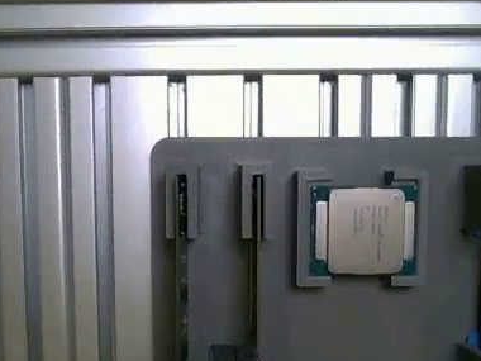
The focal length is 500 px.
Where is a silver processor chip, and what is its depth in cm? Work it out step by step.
Position in the image: (366, 217)
Opposite edges: (365, 188), (365, 274)
Size in pixels = 274 − 188 = 86 px
Actual size ≈ 4.2 cm
Depth = focal length × actual size / size in pixels = 500 × 4.2 / 86 = 24.4 cm
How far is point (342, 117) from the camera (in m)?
0.263
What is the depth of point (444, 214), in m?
0.257
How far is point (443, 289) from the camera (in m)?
0.260
